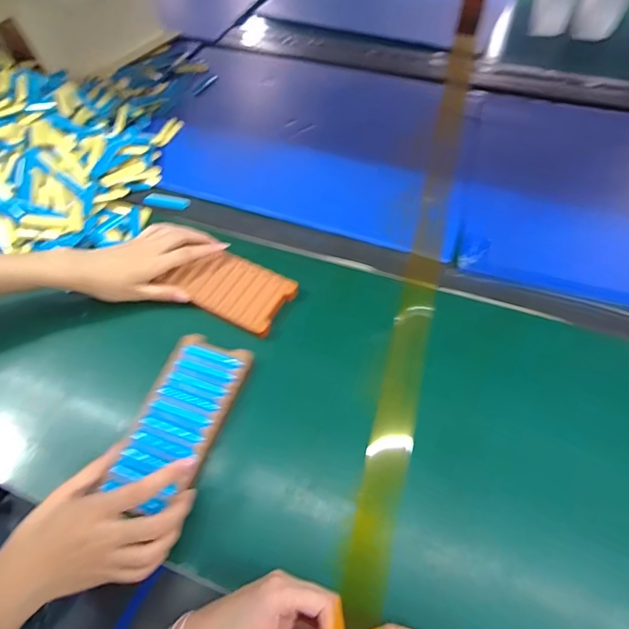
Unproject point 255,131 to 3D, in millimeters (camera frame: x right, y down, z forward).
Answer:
(-98, -305, 706)

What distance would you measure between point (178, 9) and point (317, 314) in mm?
1734

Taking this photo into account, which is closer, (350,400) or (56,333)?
(350,400)

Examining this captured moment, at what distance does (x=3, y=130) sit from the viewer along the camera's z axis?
0.66 metres

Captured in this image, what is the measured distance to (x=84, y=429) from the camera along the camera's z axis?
0.43 metres

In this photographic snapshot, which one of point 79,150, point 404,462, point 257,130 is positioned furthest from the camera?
point 257,130

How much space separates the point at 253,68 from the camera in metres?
0.79

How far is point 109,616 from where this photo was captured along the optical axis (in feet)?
2.15

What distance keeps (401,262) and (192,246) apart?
0.26 m

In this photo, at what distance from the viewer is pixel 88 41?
2.467 ft

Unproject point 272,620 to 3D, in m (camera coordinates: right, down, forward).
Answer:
(-0.028, 0.204, 0.282)

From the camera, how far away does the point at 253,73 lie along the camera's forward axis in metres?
0.78

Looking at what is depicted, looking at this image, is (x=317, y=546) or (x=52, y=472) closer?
(x=317, y=546)

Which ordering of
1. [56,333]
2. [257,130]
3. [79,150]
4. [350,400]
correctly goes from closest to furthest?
[350,400]
[56,333]
[79,150]
[257,130]

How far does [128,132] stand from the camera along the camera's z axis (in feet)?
2.19

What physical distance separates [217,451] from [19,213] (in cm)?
42.9

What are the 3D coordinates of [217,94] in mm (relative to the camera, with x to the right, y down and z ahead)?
(-172, -390, 748)

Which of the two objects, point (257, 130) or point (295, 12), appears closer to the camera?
point (257, 130)

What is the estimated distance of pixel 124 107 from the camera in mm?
704

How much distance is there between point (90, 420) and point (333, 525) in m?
0.27

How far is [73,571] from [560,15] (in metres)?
0.79

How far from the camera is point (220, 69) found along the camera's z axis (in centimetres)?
79.4

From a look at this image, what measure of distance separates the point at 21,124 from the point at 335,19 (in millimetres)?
792
